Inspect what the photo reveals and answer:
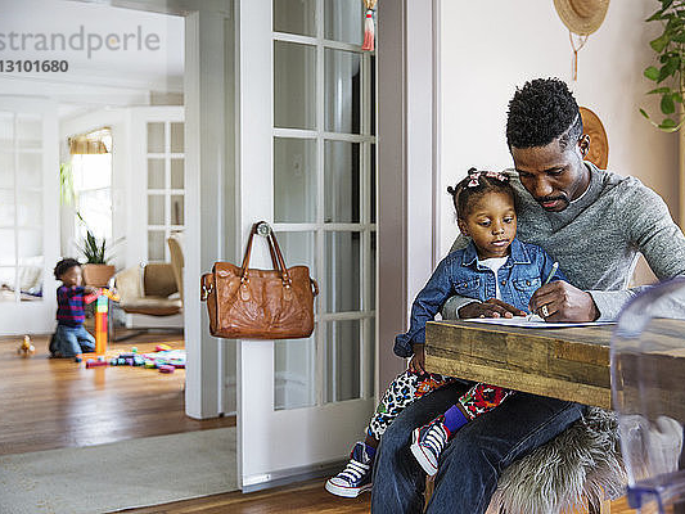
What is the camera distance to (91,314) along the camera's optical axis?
8.31 m

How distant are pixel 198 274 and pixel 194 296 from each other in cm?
12

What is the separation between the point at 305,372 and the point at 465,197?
1171 millimetres

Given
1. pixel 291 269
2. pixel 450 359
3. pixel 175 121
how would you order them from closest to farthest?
1. pixel 450 359
2. pixel 291 269
3. pixel 175 121

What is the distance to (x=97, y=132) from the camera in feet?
28.1

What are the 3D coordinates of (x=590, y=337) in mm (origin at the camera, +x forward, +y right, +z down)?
(1378, 444, 144)

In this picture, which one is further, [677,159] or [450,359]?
[677,159]

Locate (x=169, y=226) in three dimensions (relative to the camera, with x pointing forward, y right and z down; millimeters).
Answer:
(8004, -1784, -311)

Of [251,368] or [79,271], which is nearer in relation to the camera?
[251,368]

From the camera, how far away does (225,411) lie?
13.4 feet

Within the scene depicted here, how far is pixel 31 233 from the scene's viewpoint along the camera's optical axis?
24.7 feet

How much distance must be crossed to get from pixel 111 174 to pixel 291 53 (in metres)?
5.96

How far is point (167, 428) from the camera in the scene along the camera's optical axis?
379cm

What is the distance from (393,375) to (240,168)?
93 cm

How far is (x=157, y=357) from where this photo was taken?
235 inches

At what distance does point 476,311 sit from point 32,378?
422 cm

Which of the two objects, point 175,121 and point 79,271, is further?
point 175,121

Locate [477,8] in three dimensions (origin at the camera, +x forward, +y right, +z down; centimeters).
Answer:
(286, 50, -92)

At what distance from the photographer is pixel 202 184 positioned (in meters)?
4.00

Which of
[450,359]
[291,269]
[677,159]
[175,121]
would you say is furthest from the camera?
[175,121]

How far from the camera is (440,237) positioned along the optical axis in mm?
2788

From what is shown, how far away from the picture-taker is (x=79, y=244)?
8625 mm

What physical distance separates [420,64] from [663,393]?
6.81 ft
